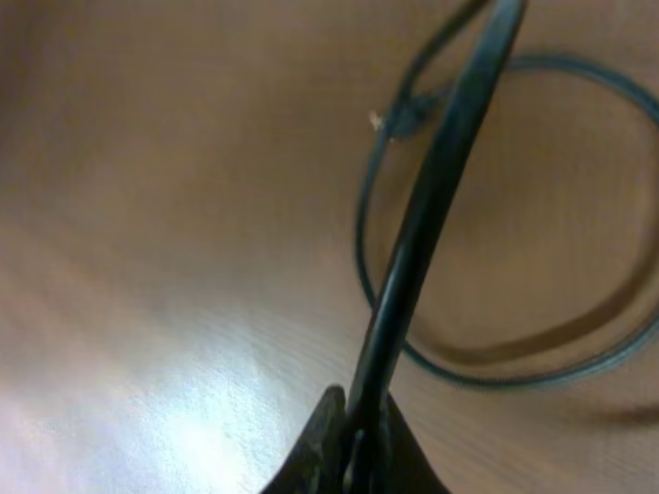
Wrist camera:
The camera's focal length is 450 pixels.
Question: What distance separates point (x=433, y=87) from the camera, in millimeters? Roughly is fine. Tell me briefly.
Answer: Point (x=433, y=87) sits 218 mm from the camera.

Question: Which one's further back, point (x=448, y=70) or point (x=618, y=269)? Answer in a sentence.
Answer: Of point (x=448, y=70) and point (x=618, y=269), the camera is farther from point (x=448, y=70).

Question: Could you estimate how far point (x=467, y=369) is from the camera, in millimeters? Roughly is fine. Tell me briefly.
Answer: The photo places point (x=467, y=369) at a depth of 195 mm.

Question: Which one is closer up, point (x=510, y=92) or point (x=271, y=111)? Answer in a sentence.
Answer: In the comparison between point (x=510, y=92) and point (x=271, y=111), the closer to the camera is point (x=510, y=92).

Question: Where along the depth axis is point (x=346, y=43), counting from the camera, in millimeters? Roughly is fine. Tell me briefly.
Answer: The camera is separated from point (x=346, y=43) by 254 mm.

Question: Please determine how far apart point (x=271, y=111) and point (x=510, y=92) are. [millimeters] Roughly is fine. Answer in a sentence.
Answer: A straight line from point (x=271, y=111) to point (x=510, y=92) would be 149 mm long.

